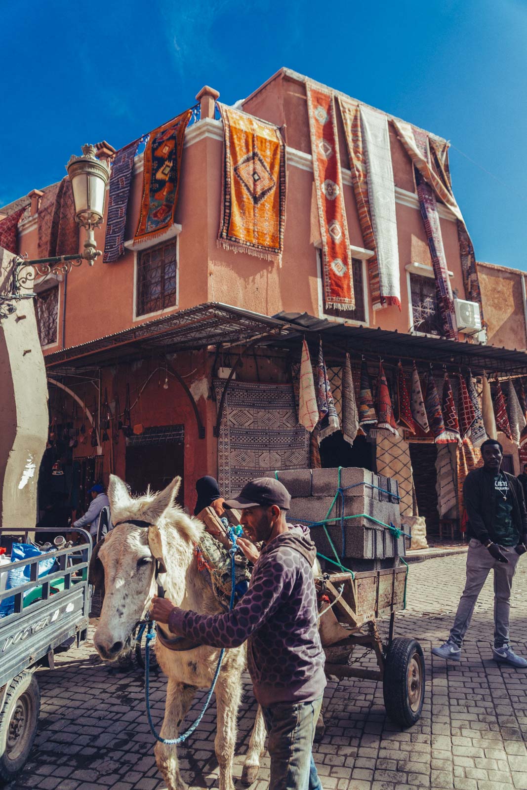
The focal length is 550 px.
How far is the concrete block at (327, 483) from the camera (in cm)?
427.3
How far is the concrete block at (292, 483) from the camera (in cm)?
437.1
